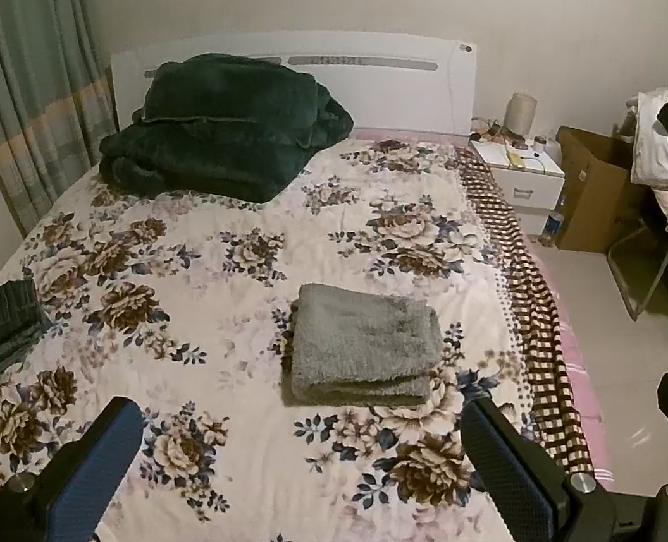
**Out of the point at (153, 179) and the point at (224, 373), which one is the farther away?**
The point at (153, 179).

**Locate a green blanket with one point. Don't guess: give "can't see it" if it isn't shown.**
(228, 133)

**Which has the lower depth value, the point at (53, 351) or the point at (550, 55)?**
The point at (53, 351).

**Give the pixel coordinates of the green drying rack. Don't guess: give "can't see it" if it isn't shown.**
can't see it

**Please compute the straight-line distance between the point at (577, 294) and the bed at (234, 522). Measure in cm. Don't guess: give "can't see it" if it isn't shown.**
Approximately 184.3 centimetres.

